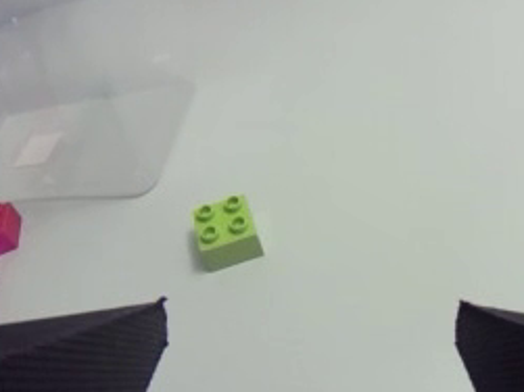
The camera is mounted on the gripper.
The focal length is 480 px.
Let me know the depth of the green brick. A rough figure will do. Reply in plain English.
I'd say 25 cm.

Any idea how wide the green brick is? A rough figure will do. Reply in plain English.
Looks like 3 cm.

